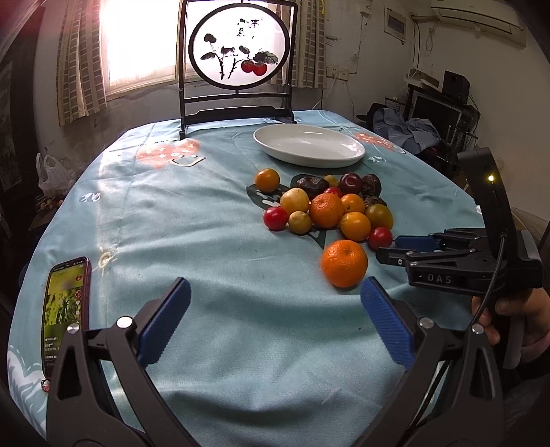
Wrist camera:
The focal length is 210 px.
Give me the direct distance from the framed round screen near (237, 65) to the empty white plate near (309, 144). A rough figure will do. Answer: 0.35m
The empty white plate near (309, 144): less than 0.3m from camera? Answer: no
From this vantage point, how far off is the spot at (350, 267)? A rough figure will do. Answer: 0.18m
What's the depth to the spot at (323, 284)? A rough figure will do. Answer: 0.20m
For this image, determine the depth of the large orange near (344, 263). A rough figure will do. Answer: 0.18m
what is the distance from camera to the light blue cloth near (206, 224) minus the distance to the spot at (310, 362)
A rough figure will do. Answer: 0.13m
I'd like to know which is nearer the camera: the spot at (198, 249) or the framed round screen near (237, 65). Answer: the spot at (198, 249)
What's the camera depth reading for the spot at (218, 355)? A rough figure will do. Answer: 0.14m
